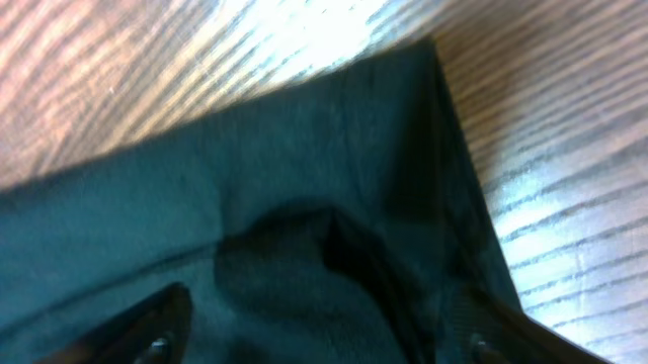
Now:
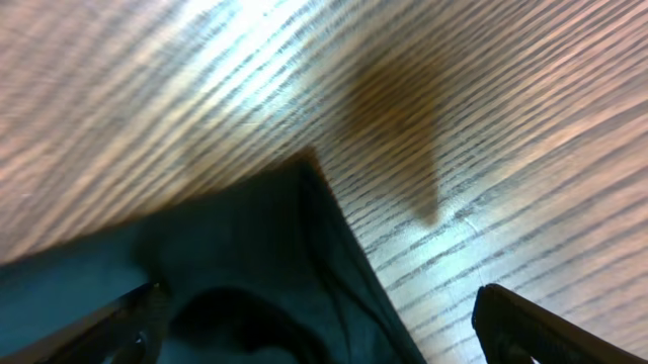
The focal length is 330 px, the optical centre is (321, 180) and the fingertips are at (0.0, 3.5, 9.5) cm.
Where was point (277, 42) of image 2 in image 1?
out of view
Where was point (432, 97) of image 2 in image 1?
out of view
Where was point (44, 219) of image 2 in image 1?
[125, 119]
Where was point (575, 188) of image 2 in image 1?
out of view
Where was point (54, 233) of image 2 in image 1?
[134, 135]
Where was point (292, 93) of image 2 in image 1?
out of view
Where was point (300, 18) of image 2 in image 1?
out of view
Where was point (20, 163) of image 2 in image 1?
[106, 51]
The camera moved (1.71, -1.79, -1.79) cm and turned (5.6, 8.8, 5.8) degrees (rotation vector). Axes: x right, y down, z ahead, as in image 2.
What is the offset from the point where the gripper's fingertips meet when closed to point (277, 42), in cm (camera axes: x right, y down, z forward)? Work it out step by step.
Same point in image 1: out of view, so can't triangulate
Depth by eye ≈ 9.7 cm
Right of the camera = (x - centre x) * depth / focal length = (277 - 321) * 9.7 / 330 = -1.3 cm
Down from the camera = (y - centre y) * depth / focal length = (42 - 180) * 9.7 / 330 = -4.1 cm
From the fingertips = (right, down, depth) - fingertips = (-1.3, -4.1, 9.7) - (0.0, 3.5, 9.5) = (-1.3, -7.6, 0.2) cm
Is that point where the fingertips would close? no
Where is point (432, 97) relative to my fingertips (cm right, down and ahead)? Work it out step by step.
Same point in image 1: out of view, so can't triangulate
Depth by eye ≈ 10.1 cm
Right of the camera = (x - centre x) * depth / focal length = (432 - 321) * 10.1 / 330 = 3.4 cm
Down from the camera = (y - centre y) * depth / focal length = (97 - 180) * 10.1 / 330 = -2.5 cm
From the fingertips = (right, down, depth) - fingertips = (3.4, -2.5, 10.1) - (0.0, 3.5, 9.5) = (3.4, -6.0, 0.6) cm
Is that point where the fingertips would close? no
